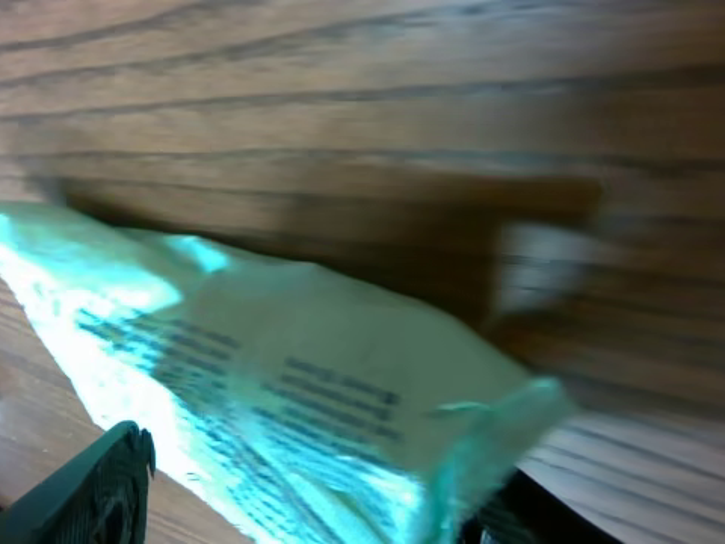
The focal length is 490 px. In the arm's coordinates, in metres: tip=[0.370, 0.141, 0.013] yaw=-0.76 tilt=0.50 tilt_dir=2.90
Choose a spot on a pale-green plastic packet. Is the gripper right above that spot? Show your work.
Pale-green plastic packet: pixel (343, 420)
Where the gripper would land: (343, 375)
Offset right in the picture ≈ 0.011 m
Offset up in the picture ≈ 0.027 m, after correcting for the viewing angle (in raw pixels, the point is below the landing spot)
Picture right, in the arm's axes = (cos(yaw), sin(yaw)) = (cos(-0.76), sin(-0.76)) = (0.725, -0.689)
Picture up, in the arm's axes = (-sin(yaw), cos(yaw)) = (0.689, 0.725)
Move = offset right * picture right + offset up * picture up = 0.011 * (0.725, -0.689) + 0.027 * (0.689, 0.725) = (0.027, 0.012) m
Goal = tip + move = (0.370, 0.141) + (0.027, 0.012) = (0.397, 0.153) m
Length of the move = sqrt(0.027^2 + 0.012^2) = 0.030 m
Lined up (within 0.02 m)? 0.030 >= 0.02, so no
